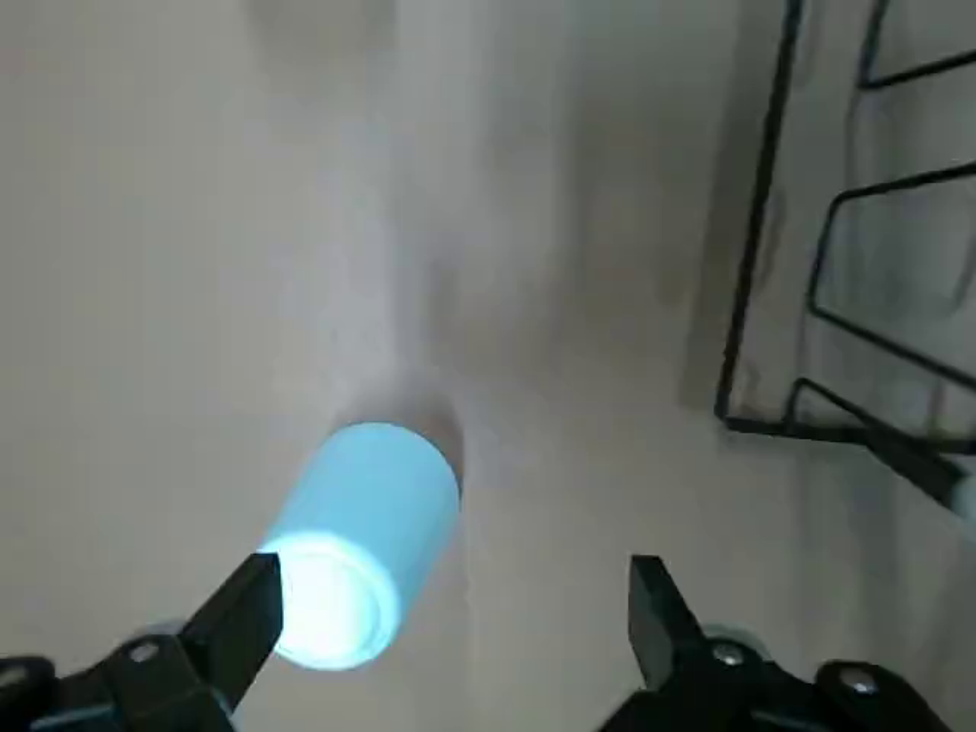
Prompt: Lateral offset, tool tip to the cup holder at (854, 427) in mm?
Response: Right: 158 millimetres

Prompt: Test item: indicate whether the light blue cup at (366, 534) is located left or right of the gripper.
Response: Left

Prompt: vertical distance from gripper axis to the cup holder at (854, 427) (gripper frame) in mm?
Response: Up: 17 millimetres

Prompt: How far is the light blue cup at (366, 534) beyond where the jaws currently end, along the gripper axis in mm?
Response: 42 millimetres

Prompt: If the end effector travels 200 millimetres straight along where it's pointed, does it stop short of the cup holder at (854, 427)? Answer yes or no.
Response: No

